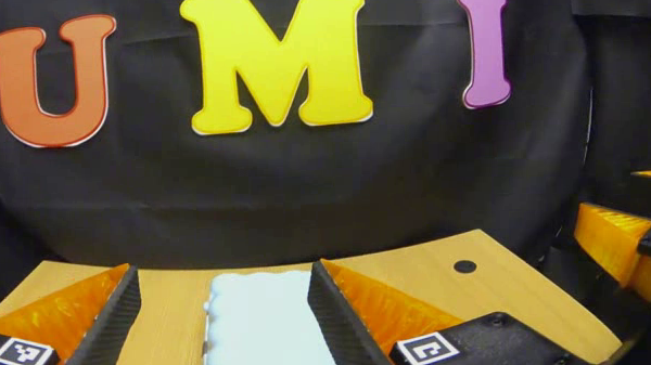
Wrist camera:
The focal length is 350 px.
- Along the viewing direction, how far away is point (469, 100)? No need to be exact.
- 67 centimeters
- Which sits further from the lens, point (316, 207) or point (341, 47)?
- point (316, 207)
- camera to point (167, 157) distance pls
No need to be exact.
- 57 centimeters
- Any idea how far point (316, 207) is from point (167, 157)? No need to be exact.
- 30 centimeters
- Work out which of point (344, 0) and point (432, 341) is closer to the camera.
- point (432, 341)
- How much distance separates the camera from point (13, 95)? No need to be exact.
- 45 centimeters
